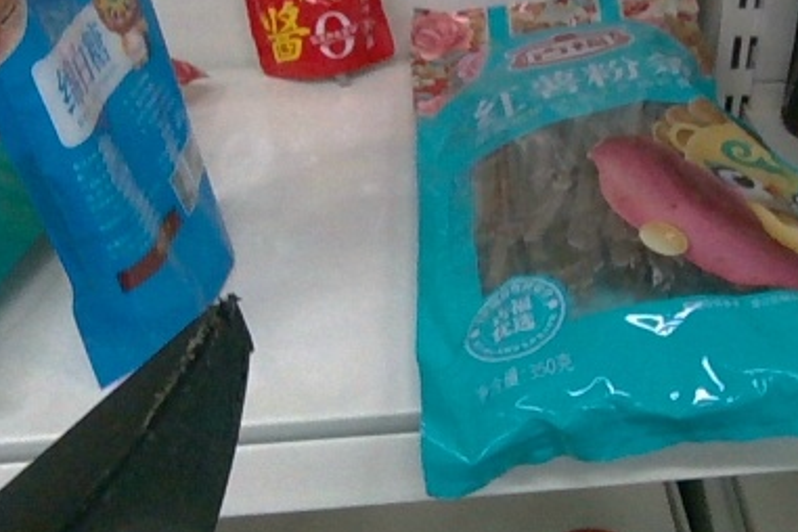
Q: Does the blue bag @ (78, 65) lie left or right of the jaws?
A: left
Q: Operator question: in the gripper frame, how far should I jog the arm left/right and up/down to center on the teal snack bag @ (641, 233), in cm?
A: right 4.6, down 13.7
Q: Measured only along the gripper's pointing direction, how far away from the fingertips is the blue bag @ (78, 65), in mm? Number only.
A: 202
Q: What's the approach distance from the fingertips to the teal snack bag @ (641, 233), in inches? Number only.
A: 8.1
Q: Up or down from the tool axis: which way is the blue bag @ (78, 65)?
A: down
